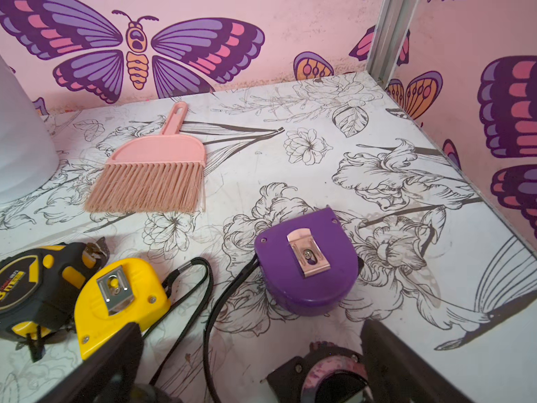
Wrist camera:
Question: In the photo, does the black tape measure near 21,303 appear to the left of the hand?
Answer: Yes

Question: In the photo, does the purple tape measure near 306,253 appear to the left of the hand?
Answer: No

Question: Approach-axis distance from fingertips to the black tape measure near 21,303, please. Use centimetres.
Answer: 4.6 cm

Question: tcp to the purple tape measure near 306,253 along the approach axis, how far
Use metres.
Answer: 0.069 m

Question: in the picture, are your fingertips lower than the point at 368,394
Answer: No

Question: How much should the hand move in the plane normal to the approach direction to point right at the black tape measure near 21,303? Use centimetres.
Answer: 15.4 cm left; 3.7 cm down

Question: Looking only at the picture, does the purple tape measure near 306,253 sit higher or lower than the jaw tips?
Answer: Higher

